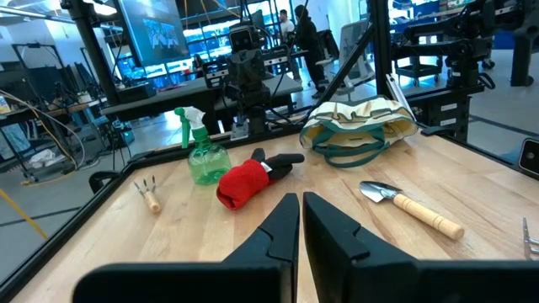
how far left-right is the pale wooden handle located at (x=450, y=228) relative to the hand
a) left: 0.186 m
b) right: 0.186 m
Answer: b)
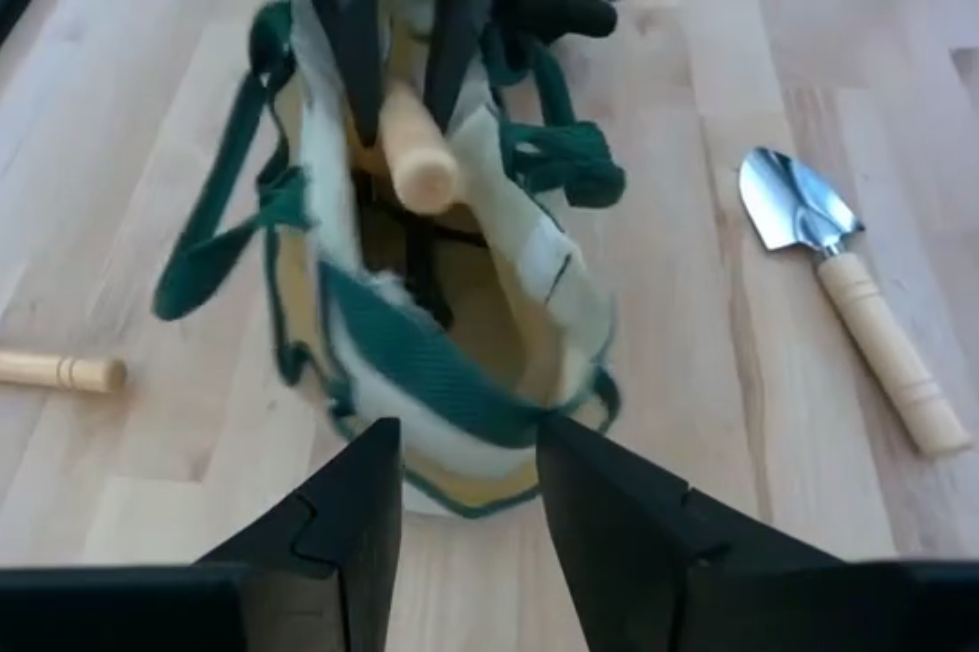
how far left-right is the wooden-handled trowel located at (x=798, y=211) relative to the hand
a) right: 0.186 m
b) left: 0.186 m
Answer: a)
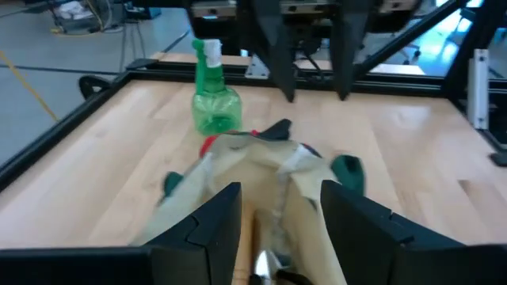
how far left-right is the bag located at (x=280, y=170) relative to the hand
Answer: right: 0.011 m
